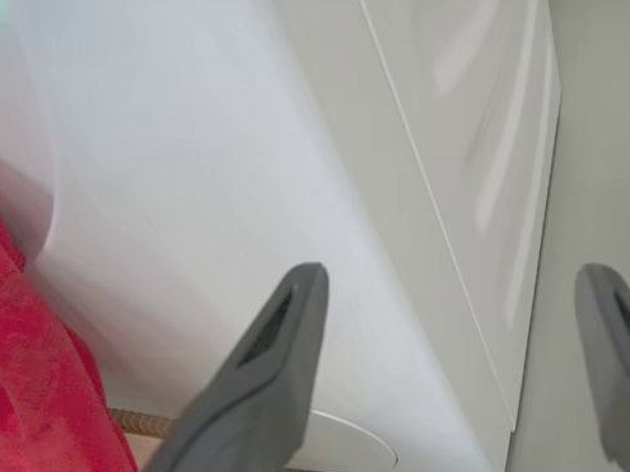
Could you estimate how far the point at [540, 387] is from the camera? ~44.0 centimetres.
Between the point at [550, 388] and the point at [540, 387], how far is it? ~0.7 centimetres.
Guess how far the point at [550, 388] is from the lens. ~43.8 centimetres.
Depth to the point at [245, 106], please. ~19.1 centimetres.
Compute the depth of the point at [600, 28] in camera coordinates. ~70.8 centimetres.
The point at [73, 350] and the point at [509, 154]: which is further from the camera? The point at [509, 154].
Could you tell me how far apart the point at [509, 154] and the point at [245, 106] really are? ~26.0 centimetres.
